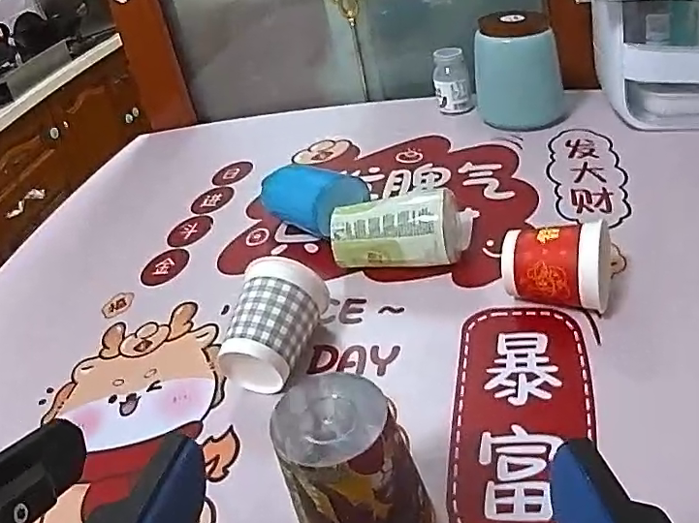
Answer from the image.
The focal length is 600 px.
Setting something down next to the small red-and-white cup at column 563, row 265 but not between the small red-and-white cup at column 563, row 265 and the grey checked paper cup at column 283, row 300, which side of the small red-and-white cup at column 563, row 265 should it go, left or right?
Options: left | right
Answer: right
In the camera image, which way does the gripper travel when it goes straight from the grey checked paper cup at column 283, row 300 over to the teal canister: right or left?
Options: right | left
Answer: right
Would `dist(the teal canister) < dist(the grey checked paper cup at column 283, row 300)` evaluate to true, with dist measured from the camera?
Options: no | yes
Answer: no
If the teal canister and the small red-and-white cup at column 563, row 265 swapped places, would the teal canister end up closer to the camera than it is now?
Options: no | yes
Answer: yes
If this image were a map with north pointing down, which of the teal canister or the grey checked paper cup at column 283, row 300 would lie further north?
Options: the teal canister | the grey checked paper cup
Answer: the grey checked paper cup
